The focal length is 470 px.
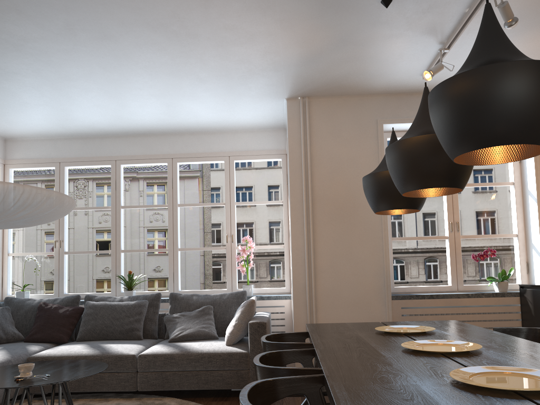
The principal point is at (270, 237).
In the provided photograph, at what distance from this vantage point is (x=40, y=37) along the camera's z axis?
335 centimetres

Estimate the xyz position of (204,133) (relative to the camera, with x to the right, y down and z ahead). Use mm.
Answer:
(-787, -1262, 5635)

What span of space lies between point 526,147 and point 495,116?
1.08ft

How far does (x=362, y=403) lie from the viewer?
4.31 ft

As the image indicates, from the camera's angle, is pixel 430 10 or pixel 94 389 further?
pixel 94 389

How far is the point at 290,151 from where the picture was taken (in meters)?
4.61

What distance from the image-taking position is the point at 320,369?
1.84 meters

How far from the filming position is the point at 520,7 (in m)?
3.14

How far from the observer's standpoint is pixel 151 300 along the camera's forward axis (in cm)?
490

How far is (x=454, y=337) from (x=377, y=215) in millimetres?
2136

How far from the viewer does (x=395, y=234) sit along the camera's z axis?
167 feet

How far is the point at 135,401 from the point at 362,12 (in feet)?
11.4

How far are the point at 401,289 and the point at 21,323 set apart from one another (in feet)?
12.8

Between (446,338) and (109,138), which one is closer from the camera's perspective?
(446,338)

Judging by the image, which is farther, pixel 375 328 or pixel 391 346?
pixel 375 328

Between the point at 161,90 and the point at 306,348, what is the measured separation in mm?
3043

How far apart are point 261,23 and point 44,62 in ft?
5.98

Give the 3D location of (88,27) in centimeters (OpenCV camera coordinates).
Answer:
(-125, -146, 323)

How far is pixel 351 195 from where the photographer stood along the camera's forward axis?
4.56 meters

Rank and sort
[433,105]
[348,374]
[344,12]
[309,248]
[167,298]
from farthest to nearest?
[167,298] > [309,248] > [344,12] > [348,374] > [433,105]

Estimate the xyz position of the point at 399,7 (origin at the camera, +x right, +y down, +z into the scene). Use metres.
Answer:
(0.86, -1.53, 3.10)

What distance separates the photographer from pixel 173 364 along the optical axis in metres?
3.92

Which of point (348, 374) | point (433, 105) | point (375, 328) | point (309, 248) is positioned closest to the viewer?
point (433, 105)
